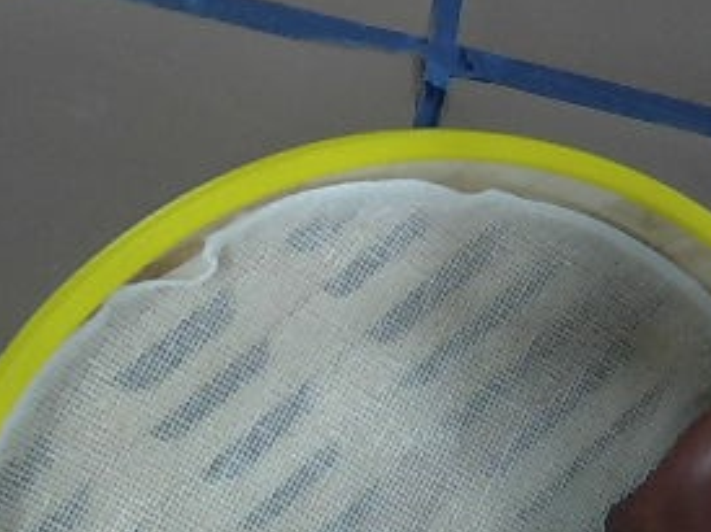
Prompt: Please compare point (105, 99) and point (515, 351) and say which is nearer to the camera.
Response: point (515, 351)

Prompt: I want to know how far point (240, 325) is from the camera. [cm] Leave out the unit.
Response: 26.1

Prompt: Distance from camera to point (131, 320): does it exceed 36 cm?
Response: no

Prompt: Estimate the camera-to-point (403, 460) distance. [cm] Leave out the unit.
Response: 27.1

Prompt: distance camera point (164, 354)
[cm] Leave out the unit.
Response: 25.6

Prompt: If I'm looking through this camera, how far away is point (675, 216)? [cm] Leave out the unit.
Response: 26.6

